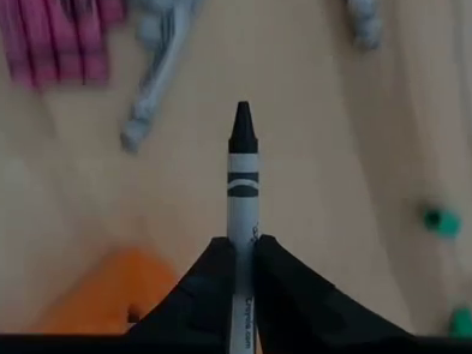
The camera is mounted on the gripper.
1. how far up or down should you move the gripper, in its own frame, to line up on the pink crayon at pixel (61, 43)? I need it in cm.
The gripper's vertical error to the pink crayon at pixel (61, 43), expressed in its own frame, is 5.4 cm up.
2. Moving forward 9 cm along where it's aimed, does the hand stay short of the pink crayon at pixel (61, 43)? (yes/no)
No
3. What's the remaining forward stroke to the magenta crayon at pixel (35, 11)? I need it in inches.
That'd be 2.0 in.
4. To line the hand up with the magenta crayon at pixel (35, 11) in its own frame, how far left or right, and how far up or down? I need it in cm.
Move the gripper 6.7 cm to the left and 6.5 cm up.
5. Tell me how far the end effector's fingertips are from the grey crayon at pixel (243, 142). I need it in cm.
roughly 3.1 cm
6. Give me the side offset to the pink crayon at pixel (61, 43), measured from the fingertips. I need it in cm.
My estimate is 5.9 cm to the left.
